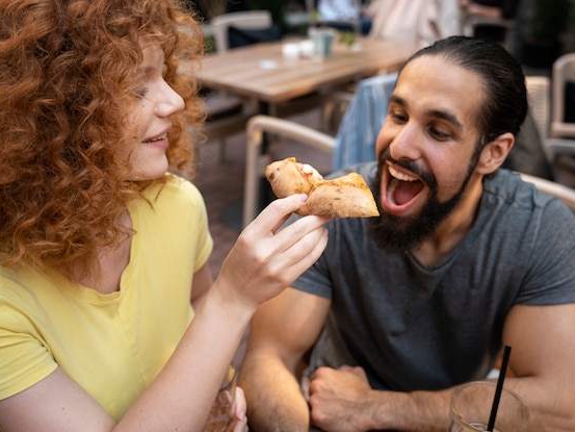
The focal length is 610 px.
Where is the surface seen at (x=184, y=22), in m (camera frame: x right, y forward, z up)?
(-0.26, 1.56, 0.49)

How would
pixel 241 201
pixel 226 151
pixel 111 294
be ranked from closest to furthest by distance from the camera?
1. pixel 111 294
2. pixel 241 201
3. pixel 226 151

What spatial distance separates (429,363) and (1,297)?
1215 mm

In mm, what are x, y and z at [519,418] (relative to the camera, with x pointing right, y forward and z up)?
(479, 1265, -419)

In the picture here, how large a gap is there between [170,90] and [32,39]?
1.08ft

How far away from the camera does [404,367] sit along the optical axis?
6.10 ft

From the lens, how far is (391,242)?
5.76 feet

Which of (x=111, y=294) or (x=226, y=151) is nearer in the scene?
(x=111, y=294)

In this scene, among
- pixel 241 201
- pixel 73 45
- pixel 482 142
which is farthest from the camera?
pixel 241 201

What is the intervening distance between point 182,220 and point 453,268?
79 centimetres

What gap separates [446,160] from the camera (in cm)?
174

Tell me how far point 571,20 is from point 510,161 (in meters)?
7.88

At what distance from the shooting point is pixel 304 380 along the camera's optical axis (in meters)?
1.92

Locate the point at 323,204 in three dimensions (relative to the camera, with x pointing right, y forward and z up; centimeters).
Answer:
(8, 128, 2)

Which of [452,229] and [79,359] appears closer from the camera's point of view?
[79,359]

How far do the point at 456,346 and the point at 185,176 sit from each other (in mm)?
985

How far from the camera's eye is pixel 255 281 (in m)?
1.24

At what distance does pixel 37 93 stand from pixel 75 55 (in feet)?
0.34

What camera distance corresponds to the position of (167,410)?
1246 millimetres

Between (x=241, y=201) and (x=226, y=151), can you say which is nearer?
(x=241, y=201)

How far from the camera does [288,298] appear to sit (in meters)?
1.80

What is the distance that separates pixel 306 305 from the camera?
1.81 metres

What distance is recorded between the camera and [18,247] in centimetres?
127
